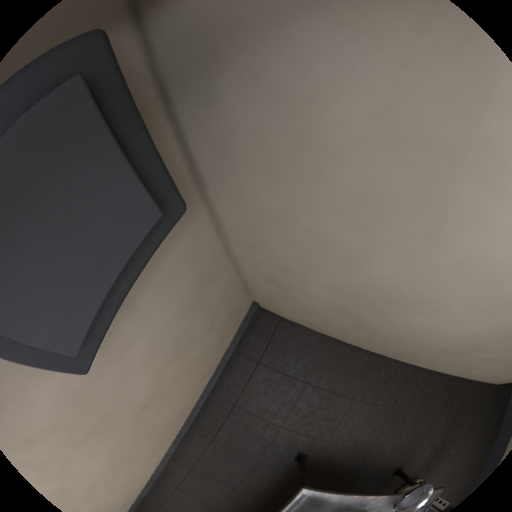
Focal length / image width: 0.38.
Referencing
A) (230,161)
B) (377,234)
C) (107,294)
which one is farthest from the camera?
(230,161)

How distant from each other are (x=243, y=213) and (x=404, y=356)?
213.6 centimetres

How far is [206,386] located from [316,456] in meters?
1.55

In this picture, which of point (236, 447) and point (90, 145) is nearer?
point (90, 145)

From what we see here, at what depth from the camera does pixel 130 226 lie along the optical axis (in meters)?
0.37

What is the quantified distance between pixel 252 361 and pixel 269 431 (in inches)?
35.13

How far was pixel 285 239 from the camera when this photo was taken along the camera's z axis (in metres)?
0.78

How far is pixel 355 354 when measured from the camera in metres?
1.82

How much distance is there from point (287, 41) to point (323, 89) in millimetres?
119

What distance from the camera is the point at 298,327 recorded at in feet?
6.84

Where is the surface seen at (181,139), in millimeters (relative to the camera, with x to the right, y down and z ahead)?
(-250, -391, 534)

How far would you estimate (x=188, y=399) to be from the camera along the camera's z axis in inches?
54.23

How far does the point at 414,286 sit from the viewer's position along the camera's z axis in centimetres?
57.3

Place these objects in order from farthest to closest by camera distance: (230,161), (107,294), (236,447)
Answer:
(236,447)
(230,161)
(107,294)

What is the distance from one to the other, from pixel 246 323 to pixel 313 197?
176.4cm

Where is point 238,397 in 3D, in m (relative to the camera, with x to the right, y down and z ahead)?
(-0.196, 1.582, 1.756)

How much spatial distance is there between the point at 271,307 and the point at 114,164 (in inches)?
75.70

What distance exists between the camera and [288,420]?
1558 millimetres

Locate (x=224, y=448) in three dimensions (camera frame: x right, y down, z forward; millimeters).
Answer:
(-364, 2225, 1421)

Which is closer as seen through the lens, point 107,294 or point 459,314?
point 107,294

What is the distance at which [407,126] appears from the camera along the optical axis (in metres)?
0.22

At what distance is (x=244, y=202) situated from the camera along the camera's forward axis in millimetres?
693

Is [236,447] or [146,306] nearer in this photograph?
[146,306]
